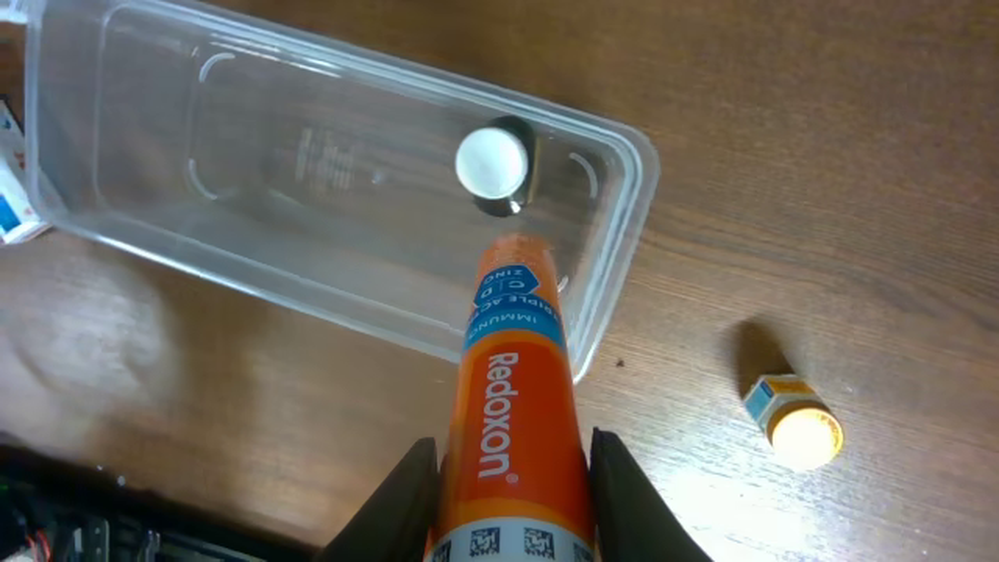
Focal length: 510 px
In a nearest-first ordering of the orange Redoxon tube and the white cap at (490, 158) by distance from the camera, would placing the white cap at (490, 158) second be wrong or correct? correct
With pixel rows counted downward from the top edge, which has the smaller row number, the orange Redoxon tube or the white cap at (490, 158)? the white cap
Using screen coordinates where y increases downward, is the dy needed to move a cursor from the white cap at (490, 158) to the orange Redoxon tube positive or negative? positive
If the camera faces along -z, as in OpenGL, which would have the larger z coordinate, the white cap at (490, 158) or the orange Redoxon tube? the orange Redoxon tube
